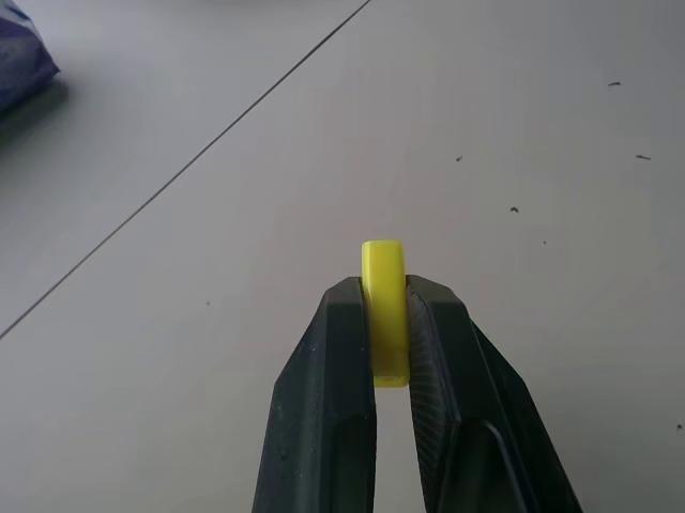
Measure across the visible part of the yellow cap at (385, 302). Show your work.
Actual size ≈ 3.2 cm
Opposite edges: (380, 241), (392, 387)
Size in the image = √((392 - 380)² + (387 - 241)²) = 146 px
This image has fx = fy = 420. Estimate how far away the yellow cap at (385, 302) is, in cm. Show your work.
Distance = focal length · actual size / size in the image = 420 · 3.2 / 146 = 9.2 cm
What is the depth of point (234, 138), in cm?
21.6
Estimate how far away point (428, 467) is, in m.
0.070
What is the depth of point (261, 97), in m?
0.236
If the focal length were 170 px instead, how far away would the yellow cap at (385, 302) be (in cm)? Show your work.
Distance = focal length · actual size / size in the image = 170 · 3.2 / 146 = 3.7 cm
